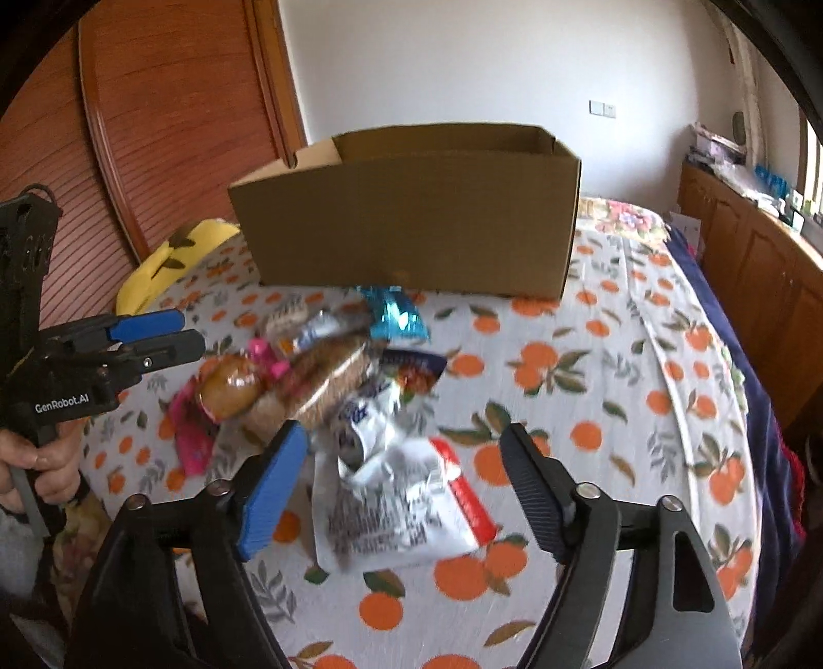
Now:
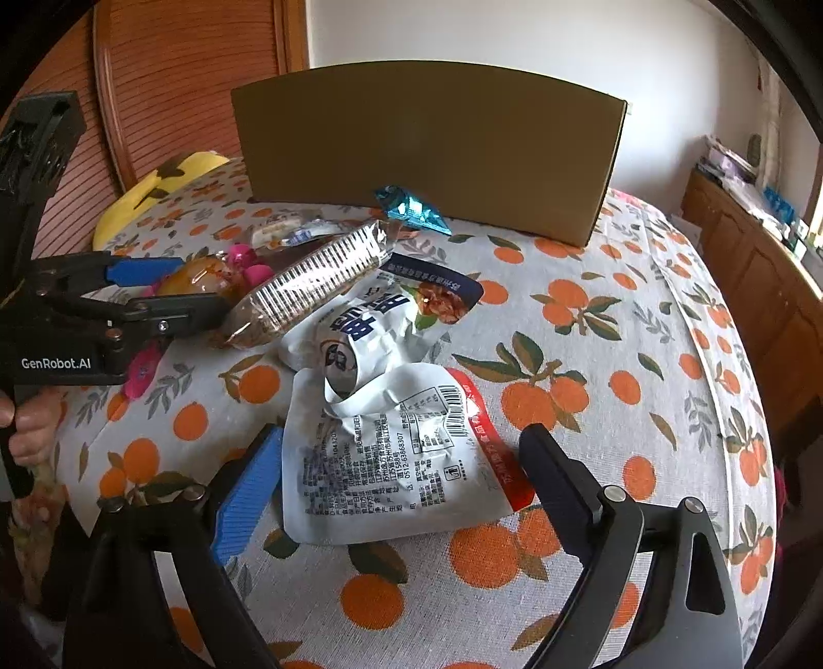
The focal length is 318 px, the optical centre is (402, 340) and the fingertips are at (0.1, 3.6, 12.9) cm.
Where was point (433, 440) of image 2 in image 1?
[417, 500]
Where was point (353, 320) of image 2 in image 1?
[353, 408]
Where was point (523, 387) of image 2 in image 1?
[493, 448]
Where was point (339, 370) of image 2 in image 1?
[350, 448]
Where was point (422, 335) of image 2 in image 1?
[406, 409]
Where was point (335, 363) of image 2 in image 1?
[346, 443]
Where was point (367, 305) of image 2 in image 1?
[361, 395]
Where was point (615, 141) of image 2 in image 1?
[574, 200]
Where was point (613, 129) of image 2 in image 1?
[570, 189]
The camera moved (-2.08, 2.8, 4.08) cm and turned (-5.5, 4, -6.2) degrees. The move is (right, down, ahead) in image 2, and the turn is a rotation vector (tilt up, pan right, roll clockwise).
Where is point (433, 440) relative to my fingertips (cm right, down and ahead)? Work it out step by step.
Same point in image 1: (417, 500)
Lens distortion: small
Without the rotation = (417, 500) rotated by (5.5, -4, 6.2) degrees = (380, 463)
Parallax in x = 380 - 433 = -53 px
Pixels from centre = 380 - 402 = -22 px
Depth = (focal length * move right - pixels from centre * move ahead) / parallax = (318 * (-2.08) - (-22) * 4.08) / (-53) = (-661.44 - (-89.76)) / (-53) = -571.68 / (-53) = 10.8 cm
Right of the camera = (x - centre x) * depth / focal length = (433 - 402) * 10.8 / 318 = 1.1 cm
Down from the camera = (y - centre y) * depth / focal length = (440 - 340) * 10.8 / 318 = 3.4 cm
From the fingertips = (right, down, depth) - fingertips = (1.1, 3.4, 10.8) - (0.1, 3.6, 12.9) = (1.0, -0.2, -2.1) cm
Would the fingertips close on that exact spot? yes
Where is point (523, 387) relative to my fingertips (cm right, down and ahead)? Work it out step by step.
Same point in image 1: (493, 448)
Lens distortion: small
Without the rotation = (493, 448) rotated by (5.5, -4, 6.2) degrees = (457, 421)
Parallax in x = 457 - 523 = -66 px
Pixels from centre = 457 - 402 = 55 px
Depth = (focal length * move right - pixels from centre * move ahead) / parallax = (318 * (-2.08) - 55 * 4.08) / (-66) = (-661.44 - 224.4) / (-66) = -885.84 / (-66) = 13.4 cm
Right of the camera ~ 5.4 cm
Down from the camera ~ 2.1 cm
From the fingertips = (right, down, depth) - fingertips = (5.4, 2.1, 13.4) - (0.1, 3.6, 12.9) = (5.3, -1.5, 0.5) cm
Would the fingertips close on that exact spot? no
